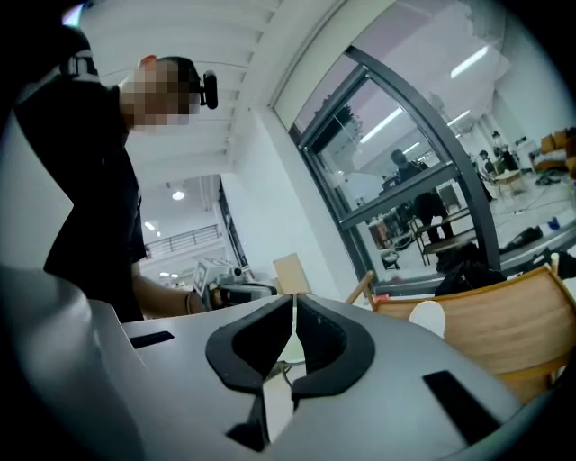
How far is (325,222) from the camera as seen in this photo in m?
1.039

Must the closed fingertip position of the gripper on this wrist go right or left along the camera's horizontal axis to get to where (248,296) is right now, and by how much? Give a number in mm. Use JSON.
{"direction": "left", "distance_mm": 64}

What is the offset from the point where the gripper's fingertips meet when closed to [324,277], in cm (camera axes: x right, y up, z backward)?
(24.2, -31.0, -88.1)

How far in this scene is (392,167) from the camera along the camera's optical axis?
688 mm

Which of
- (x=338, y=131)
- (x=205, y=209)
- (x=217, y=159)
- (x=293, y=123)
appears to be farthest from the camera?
(x=205, y=209)

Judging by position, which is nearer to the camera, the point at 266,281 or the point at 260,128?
the point at 260,128

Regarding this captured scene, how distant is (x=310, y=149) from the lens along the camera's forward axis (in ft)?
3.746

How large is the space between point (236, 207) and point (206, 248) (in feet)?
13.774

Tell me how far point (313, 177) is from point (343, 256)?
702mm

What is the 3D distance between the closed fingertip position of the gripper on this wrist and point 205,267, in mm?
208

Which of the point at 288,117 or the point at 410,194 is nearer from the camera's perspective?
the point at 410,194

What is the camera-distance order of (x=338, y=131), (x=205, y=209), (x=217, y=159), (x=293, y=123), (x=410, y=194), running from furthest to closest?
(x=205, y=209) → (x=217, y=159) → (x=293, y=123) → (x=338, y=131) → (x=410, y=194)

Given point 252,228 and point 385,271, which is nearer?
point 385,271

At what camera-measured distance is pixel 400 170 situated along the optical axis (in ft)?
2.150

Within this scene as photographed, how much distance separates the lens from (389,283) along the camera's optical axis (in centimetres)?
96.3

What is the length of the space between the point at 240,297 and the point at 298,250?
0.989 m

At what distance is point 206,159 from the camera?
6.038ft

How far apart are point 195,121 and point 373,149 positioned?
6.690ft

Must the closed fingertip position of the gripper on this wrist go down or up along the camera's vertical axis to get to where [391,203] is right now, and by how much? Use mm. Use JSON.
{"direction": "up", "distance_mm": 215}

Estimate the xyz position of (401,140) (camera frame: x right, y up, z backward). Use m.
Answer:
(0.645, 0.532, -0.593)

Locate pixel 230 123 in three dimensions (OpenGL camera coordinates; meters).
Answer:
(-0.883, 1.499, -1.528)

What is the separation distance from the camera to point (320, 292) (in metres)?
1.066

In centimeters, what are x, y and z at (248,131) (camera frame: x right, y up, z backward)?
(-53.0, 117.8, -136.4)

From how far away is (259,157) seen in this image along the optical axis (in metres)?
1.303

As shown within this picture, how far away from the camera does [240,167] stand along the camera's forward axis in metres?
1.818

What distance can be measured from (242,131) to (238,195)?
1.046 meters

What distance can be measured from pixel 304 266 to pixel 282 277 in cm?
56.1
